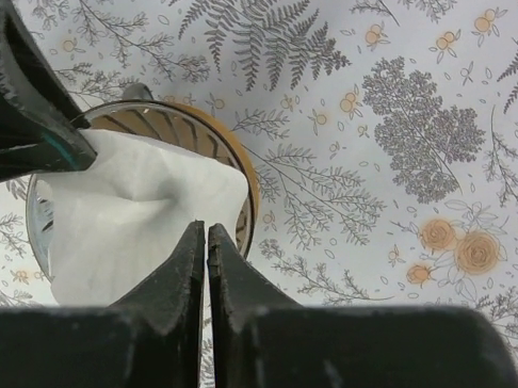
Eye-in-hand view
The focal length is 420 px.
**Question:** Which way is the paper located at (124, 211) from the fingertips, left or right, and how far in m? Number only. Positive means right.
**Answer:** -0.040

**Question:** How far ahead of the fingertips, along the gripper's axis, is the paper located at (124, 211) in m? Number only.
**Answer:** 0.037

